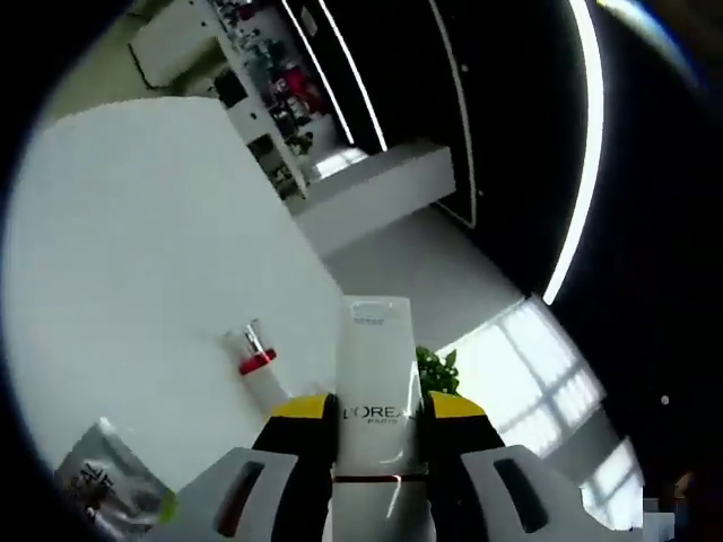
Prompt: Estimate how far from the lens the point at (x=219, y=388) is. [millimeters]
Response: Around 177 millimeters.

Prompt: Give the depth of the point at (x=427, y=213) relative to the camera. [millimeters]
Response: The point at (x=427, y=213) sits about 4093 millimeters away.

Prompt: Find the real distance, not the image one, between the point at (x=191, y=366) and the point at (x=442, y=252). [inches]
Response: About 138.9 inches, straight-line.

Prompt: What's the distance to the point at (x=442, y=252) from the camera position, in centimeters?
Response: Maybe 343.4 centimeters.

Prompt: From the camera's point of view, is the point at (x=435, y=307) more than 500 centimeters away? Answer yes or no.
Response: no

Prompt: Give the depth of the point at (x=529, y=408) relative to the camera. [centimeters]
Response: The point at (x=529, y=408) sits about 186.7 centimeters away.

